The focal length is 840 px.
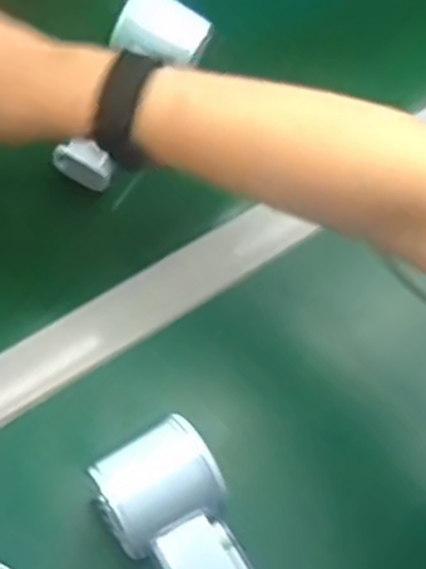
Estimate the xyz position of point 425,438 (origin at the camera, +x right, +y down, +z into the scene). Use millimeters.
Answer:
(140, 102, 551)

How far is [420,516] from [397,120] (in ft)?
0.944

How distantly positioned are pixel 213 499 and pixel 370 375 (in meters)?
0.178

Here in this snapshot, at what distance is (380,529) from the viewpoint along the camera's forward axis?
574 millimetres

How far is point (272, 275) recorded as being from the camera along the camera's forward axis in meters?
0.551

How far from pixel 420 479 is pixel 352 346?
0.331 ft

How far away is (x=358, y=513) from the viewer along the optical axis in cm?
58.0

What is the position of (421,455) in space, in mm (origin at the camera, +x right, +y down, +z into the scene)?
(139, 114, 555)

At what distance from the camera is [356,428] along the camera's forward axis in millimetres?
570

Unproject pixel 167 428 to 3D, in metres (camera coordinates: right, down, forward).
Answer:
(-0.024, 0.075, 0.432)

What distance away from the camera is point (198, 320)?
0.562m

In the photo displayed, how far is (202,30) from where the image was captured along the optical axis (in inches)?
23.78

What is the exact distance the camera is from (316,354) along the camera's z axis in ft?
1.861

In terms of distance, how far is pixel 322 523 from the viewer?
59.2 cm

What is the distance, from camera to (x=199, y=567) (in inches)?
15.96

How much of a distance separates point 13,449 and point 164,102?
0.232m
